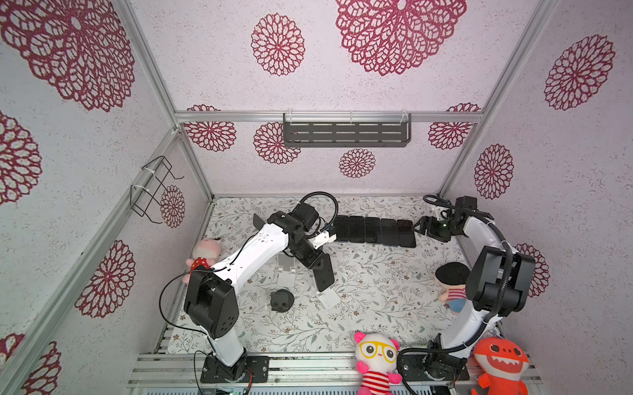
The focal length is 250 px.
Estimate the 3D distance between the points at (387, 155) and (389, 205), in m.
0.243
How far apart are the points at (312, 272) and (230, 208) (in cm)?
60.0
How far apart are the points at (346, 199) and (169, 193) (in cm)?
77.4
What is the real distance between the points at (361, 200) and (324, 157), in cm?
28.8
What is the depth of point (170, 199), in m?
0.960
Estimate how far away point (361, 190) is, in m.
1.276
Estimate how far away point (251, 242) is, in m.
0.538
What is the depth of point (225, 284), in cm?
45.2
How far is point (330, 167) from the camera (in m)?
1.168
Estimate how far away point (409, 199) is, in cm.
123.2
